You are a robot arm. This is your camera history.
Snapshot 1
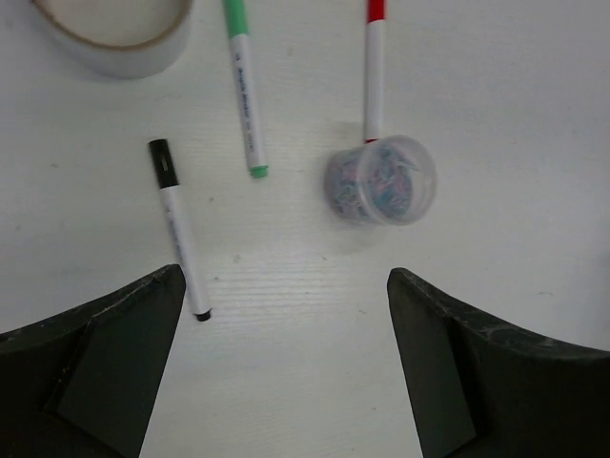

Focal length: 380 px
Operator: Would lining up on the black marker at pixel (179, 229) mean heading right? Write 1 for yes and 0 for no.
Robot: 0
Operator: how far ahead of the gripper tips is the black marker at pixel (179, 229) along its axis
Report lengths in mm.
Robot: 76
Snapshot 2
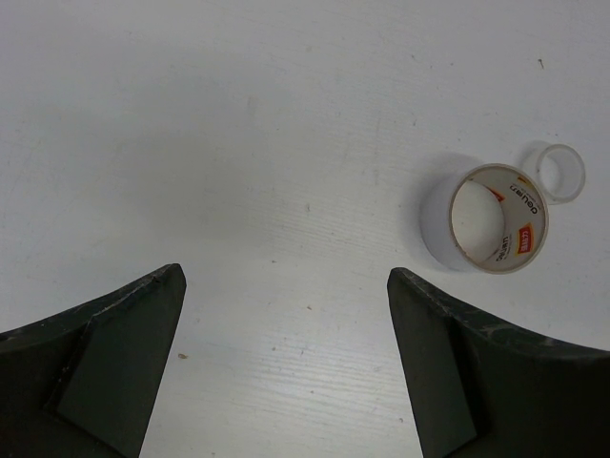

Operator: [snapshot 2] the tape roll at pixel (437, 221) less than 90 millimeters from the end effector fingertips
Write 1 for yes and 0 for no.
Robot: 0
